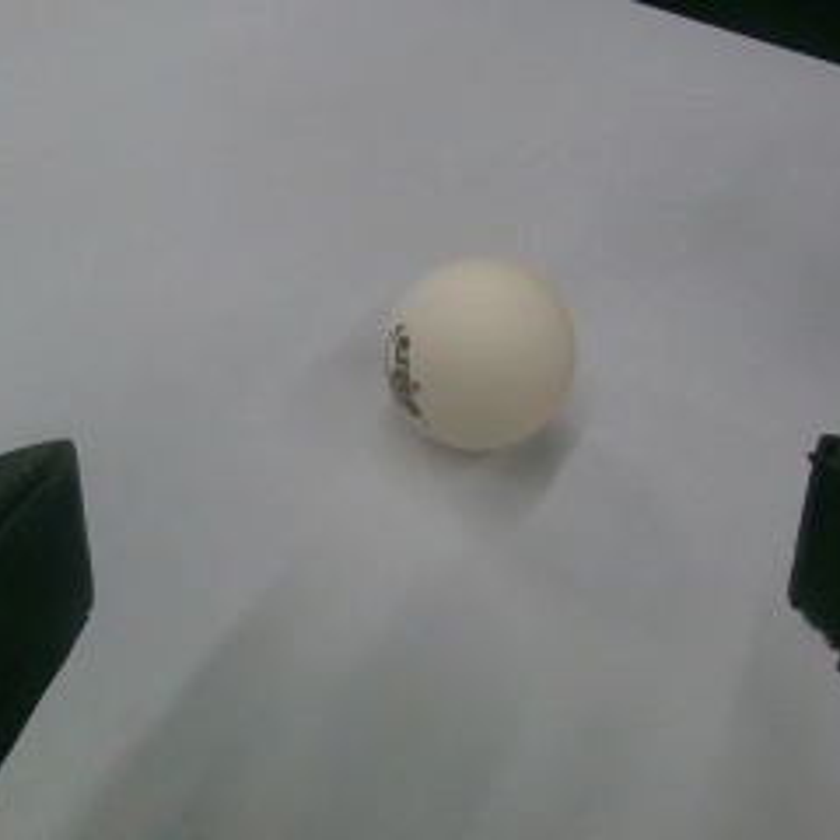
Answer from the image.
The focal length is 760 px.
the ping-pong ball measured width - 38 mm
